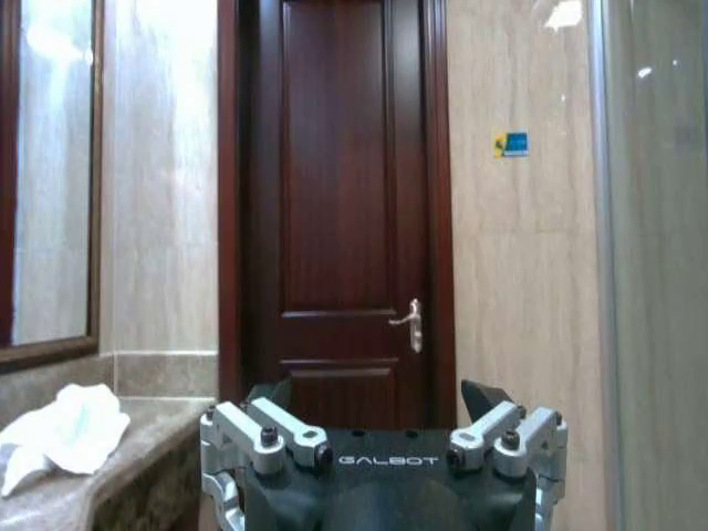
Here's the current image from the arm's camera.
Estimate the distance from the camera to pixel [323, 224]. In cm, please. Digits only. Answer: 134
Distance between pixel [439, 391] and pixel [481, 362] please
In cm, please. Digits only. Answer: 16
Estimate how far from the lens pixel [145, 211] is. In cm, please. Digits only. Answer: 126
Work out how far pixel [65, 274] is from pixel [323, 224]. In cm, please. Digits only. Answer: 88
distance pixel [145, 211] and pixel [238, 82]
In cm, please. Digits only. Answer: 47
For this image, determine the depth of pixel [65, 274]. In cm, please. Digits only. Answer: 122
